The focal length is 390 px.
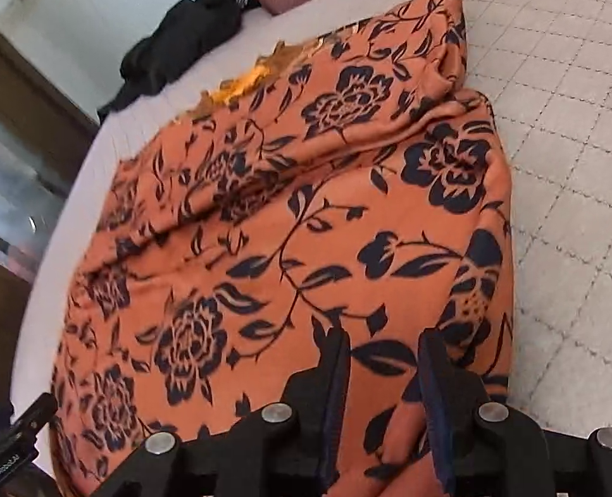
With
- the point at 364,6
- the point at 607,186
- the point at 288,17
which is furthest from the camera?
the point at 288,17

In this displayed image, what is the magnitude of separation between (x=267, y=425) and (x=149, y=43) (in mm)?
634

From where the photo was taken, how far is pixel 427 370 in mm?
94

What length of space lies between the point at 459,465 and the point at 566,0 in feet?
1.056

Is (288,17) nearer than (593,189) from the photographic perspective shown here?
No

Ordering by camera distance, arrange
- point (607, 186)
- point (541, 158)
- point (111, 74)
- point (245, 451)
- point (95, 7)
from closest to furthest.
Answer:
point (245, 451)
point (607, 186)
point (541, 158)
point (95, 7)
point (111, 74)

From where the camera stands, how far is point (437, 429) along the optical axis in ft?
0.247

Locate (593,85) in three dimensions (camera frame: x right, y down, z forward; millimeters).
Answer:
(161, -94, 163)

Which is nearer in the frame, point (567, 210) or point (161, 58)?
point (567, 210)

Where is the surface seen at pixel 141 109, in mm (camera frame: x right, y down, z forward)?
(-262, -208, 538)

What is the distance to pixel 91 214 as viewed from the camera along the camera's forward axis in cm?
40.9

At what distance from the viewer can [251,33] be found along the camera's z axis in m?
0.471

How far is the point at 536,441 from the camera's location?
0.059 meters

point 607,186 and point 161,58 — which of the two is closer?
point 607,186

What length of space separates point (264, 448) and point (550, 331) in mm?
118

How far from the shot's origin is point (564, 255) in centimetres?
13.7

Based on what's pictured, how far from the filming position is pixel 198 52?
1.774 ft

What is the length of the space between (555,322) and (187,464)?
0.136 meters

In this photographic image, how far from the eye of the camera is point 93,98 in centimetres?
106.4

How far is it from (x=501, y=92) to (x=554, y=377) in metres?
0.169

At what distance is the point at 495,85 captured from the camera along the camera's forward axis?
0.673ft

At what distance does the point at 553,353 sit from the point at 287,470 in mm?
112

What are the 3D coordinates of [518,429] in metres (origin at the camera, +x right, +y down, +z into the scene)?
(0.041, 0.038, 0.064)
